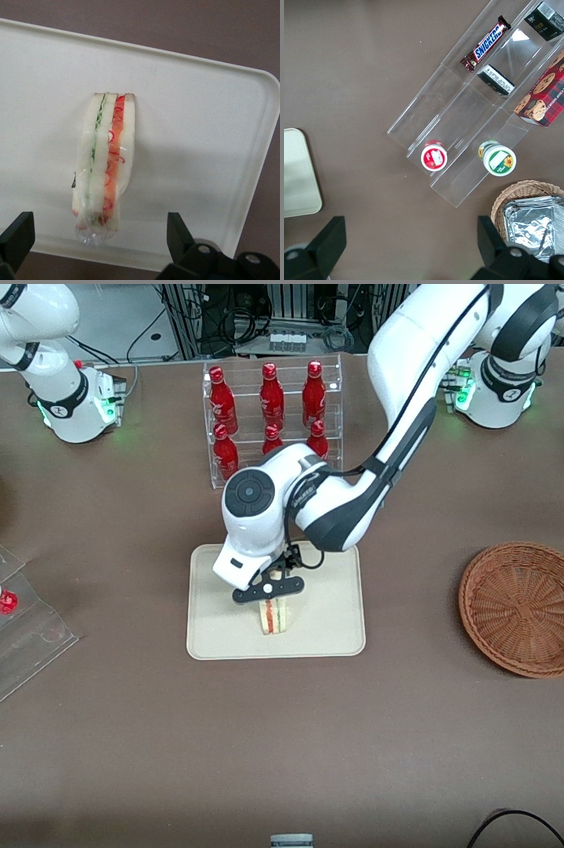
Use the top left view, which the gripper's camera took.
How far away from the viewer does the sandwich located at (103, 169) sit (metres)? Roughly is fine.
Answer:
Measured from the camera, the sandwich located at (103, 169) is 0.20 metres away.
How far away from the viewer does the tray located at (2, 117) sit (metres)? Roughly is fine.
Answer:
Measured from the camera, the tray located at (2, 117) is 0.26 metres away.
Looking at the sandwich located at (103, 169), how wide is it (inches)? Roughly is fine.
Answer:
The real width of the sandwich located at (103, 169) is roughly 2 inches.
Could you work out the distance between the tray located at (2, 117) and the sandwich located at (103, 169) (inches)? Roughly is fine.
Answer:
Measured in 3D, the distance from the tray located at (2, 117) to the sandwich located at (103, 169) is 6 inches.
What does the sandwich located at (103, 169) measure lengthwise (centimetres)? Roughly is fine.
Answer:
Judging from the image, the sandwich located at (103, 169) is about 15 centimetres long.
